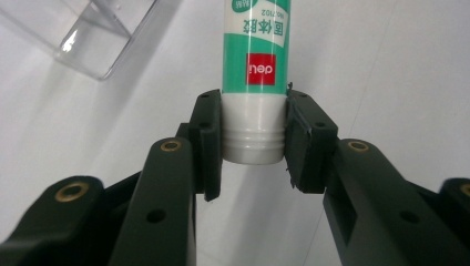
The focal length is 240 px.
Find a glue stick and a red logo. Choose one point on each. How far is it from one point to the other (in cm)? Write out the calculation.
Glue stick: pixel (256, 18), depth ≈ 8.2 cm
Red logo: pixel (259, 61), depth ≈ 8.3 cm
Difference across the image ≈ 1.5 cm
Depth difference = 8.3 − 8.2 = 0.1 cm
Straight-line distance = √(difference across the image² + depth difference²) = √(1.5² + 0.1²) = 1.5 cm
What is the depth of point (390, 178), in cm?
6.4
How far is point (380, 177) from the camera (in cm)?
6.5
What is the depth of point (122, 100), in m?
0.182
